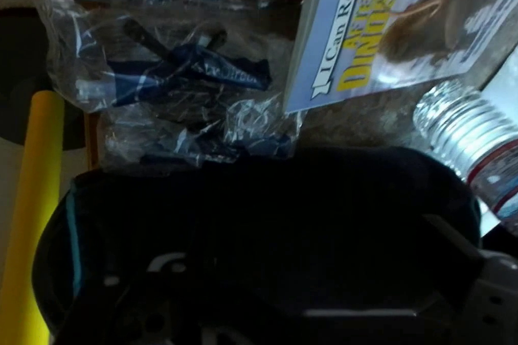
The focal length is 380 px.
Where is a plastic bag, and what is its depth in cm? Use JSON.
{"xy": [168, 60], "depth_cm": 21.0}
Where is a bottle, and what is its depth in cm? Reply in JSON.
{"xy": [516, 178], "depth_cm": 31.7}
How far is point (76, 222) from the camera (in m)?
0.23
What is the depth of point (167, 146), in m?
0.24
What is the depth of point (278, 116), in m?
0.28
